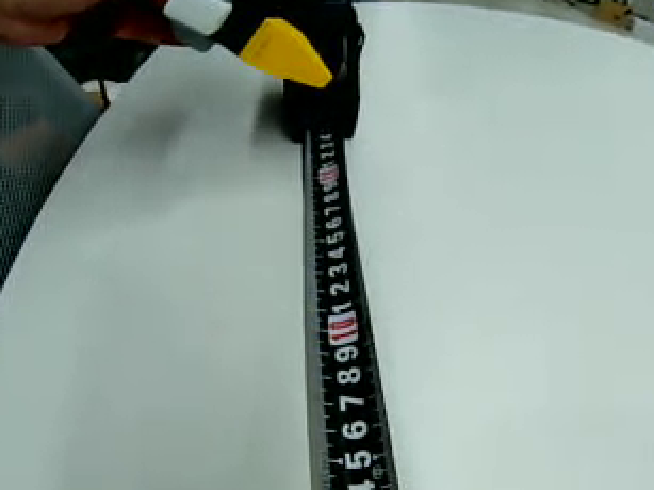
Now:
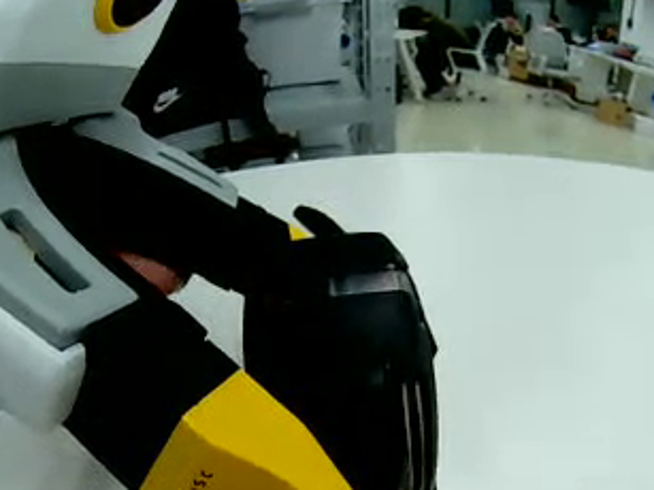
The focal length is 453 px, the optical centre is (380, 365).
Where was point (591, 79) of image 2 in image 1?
out of view
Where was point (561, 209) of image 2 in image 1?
[492, 34]
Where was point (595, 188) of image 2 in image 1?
[527, 28]
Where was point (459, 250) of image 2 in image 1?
[408, 46]
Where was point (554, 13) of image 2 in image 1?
out of view
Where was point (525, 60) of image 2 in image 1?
out of view
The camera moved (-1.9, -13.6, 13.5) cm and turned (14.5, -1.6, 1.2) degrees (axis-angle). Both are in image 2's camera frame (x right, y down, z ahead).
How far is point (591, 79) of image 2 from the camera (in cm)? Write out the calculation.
Same point in image 1: out of view, so can't triangulate
Depth ~ 343.2 cm
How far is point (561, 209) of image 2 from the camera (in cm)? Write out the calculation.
Same point in image 1: (492, 34)
Lens distortion: too large to triangulate
Depth ~ 34.2 cm
